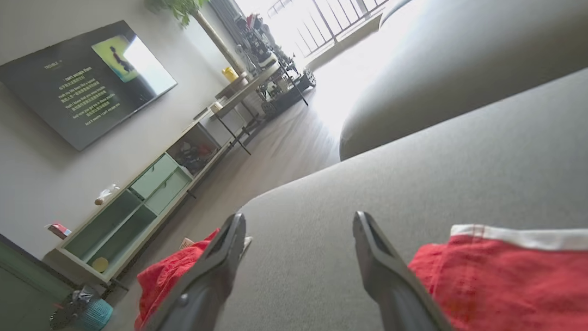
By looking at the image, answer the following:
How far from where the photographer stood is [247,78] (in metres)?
2.894

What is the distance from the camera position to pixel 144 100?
2.413 m

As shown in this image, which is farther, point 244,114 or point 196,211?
point 244,114

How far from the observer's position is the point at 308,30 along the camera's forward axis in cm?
343.5

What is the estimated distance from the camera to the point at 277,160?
1.818 m

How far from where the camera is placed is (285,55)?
2718 mm

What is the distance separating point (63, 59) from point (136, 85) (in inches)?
21.11

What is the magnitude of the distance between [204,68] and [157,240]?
6.433 ft

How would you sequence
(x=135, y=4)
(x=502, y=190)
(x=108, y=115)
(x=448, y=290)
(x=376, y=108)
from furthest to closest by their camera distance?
(x=135, y=4)
(x=108, y=115)
(x=376, y=108)
(x=502, y=190)
(x=448, y=290)

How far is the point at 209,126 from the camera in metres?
2.524

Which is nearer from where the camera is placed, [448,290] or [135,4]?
[448,290]

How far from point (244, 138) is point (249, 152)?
2.121ft

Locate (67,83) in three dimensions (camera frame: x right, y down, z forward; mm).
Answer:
(-1721, -630, 2014)

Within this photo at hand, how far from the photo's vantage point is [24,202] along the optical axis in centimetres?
169.7

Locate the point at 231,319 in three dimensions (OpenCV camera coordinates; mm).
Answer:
(-73, 180, 307)

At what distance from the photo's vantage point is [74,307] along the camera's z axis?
150.8 cm

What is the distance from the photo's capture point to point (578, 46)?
39.0cm

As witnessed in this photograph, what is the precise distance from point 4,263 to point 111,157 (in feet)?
3.157

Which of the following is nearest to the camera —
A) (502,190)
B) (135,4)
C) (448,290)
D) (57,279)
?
(448,290)

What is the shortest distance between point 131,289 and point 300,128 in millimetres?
1599

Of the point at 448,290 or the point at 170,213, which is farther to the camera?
the point at 170,213

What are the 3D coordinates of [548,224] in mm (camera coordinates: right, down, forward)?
(170, 39, 173)

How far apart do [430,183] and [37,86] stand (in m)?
2.594
